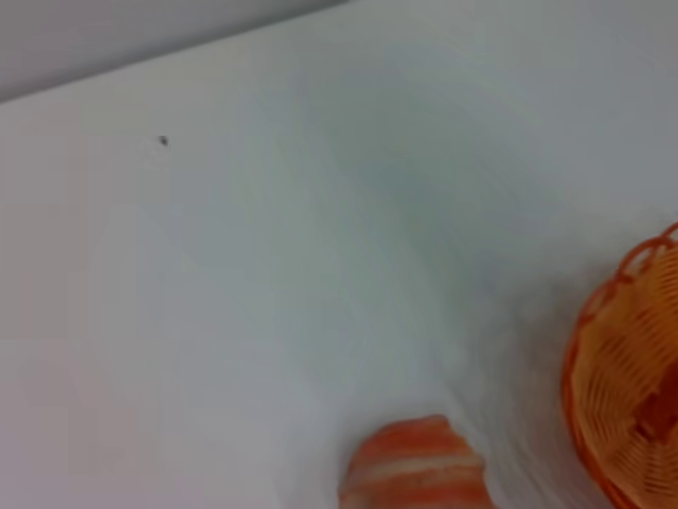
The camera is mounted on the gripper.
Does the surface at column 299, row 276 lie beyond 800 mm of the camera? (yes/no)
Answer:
No.
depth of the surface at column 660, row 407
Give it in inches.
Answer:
Estimated at 12.2 in.
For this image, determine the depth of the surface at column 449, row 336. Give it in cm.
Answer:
I'd estimate 32.7 cm.
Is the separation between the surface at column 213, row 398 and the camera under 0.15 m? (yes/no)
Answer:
No.
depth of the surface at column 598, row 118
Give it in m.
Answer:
Maybe 0.407 m.
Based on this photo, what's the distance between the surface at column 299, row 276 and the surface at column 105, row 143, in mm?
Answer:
Straight line: 138 mm.
